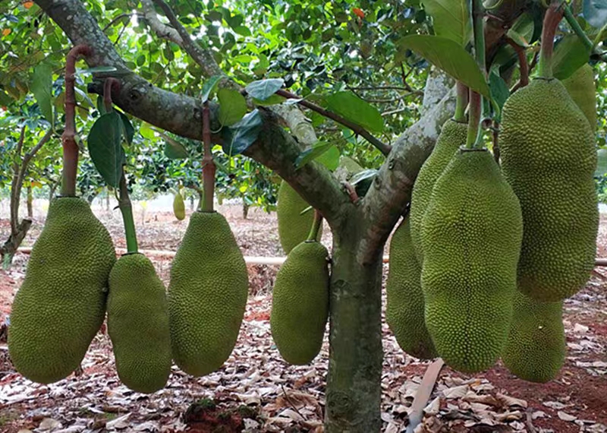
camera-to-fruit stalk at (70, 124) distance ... 1.6 metres
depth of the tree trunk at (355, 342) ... 2.0 metres
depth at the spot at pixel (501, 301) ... 1.3 metres
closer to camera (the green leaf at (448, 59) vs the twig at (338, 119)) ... the green leaf
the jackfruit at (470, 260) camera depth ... 1.3 metres
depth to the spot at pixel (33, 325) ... 1.5 metres
